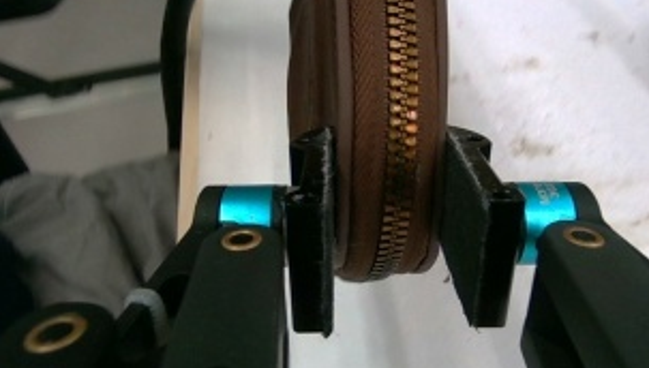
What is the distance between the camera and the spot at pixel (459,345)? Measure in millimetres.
About 176 mm
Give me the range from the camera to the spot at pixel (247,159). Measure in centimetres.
About 26.2 cm
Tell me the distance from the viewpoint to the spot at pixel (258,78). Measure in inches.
About 12.3 in
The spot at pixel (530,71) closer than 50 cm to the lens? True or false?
True
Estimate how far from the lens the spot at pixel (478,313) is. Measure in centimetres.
About 8.8 cm
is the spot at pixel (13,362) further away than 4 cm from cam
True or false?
True
